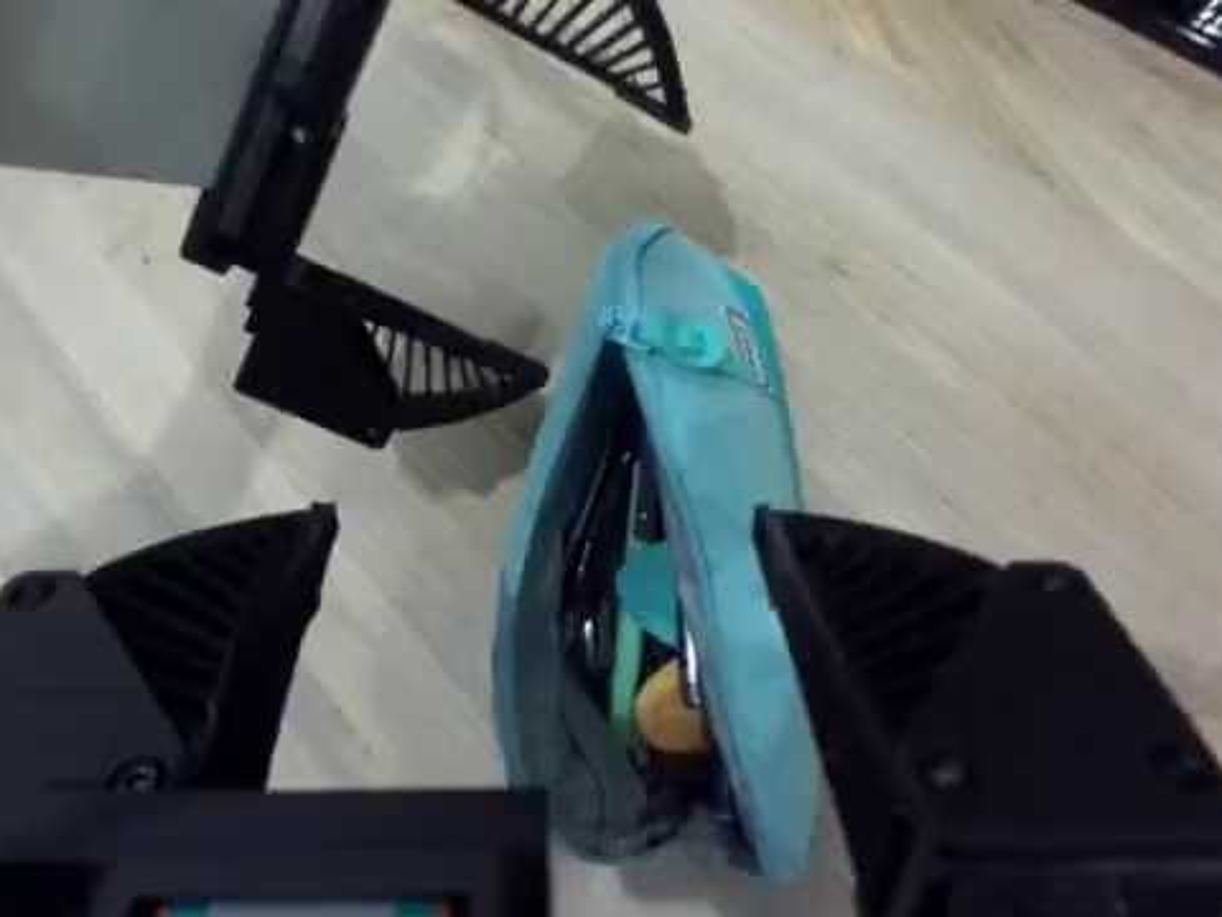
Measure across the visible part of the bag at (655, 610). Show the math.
True size ≈ 22.9 cm
Endpoints: (655, 227), (655, 846)
Size in pixels = 846 − 227 = 619 px
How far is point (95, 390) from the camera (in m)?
0.468
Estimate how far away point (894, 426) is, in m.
0.374
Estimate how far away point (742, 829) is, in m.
0.306
